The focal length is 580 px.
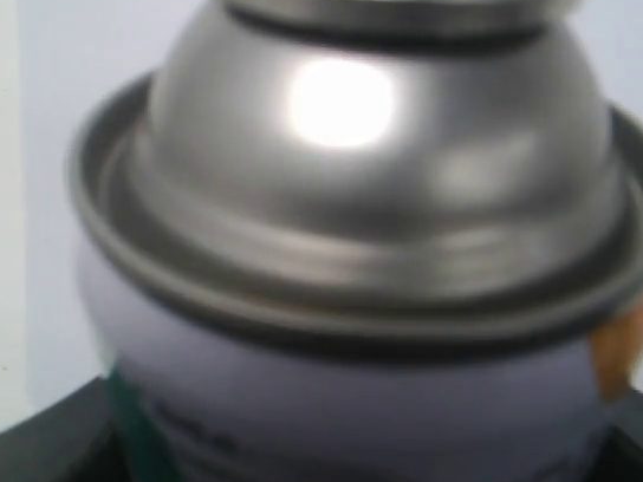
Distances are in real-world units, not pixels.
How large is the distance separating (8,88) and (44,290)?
69 mm

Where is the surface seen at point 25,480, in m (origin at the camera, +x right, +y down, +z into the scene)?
(-0.034, 0.027, 0.069)

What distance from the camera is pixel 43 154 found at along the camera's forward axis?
180 mm

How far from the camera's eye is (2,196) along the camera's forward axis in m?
0.19

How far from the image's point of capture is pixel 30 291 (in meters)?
0.21

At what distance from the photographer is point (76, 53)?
0.16 meters

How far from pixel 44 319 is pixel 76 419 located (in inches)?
5.69

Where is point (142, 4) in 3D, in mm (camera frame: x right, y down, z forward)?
(-47, -62, 152)

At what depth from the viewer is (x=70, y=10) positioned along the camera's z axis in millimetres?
158

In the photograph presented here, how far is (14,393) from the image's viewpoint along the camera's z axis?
0.23m

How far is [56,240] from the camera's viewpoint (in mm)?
194

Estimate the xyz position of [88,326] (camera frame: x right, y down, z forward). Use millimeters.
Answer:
(-81, 30, 206)

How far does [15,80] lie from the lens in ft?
0.56

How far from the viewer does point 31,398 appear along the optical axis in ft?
0.75

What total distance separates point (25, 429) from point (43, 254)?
0.434 ft

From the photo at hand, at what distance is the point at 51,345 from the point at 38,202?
57 mm

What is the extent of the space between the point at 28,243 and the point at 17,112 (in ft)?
0.15

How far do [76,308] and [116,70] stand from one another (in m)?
0.09
